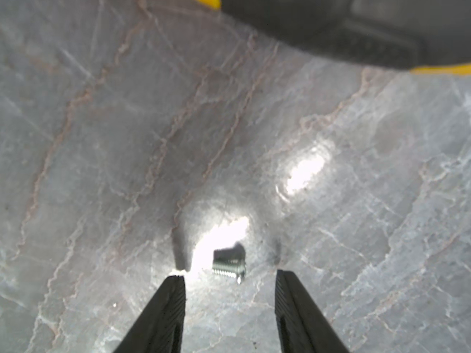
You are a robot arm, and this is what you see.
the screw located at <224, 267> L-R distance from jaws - 0.3 cm left
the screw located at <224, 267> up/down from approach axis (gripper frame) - 0.2 cm up
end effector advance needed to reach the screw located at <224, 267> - 1.0 cm
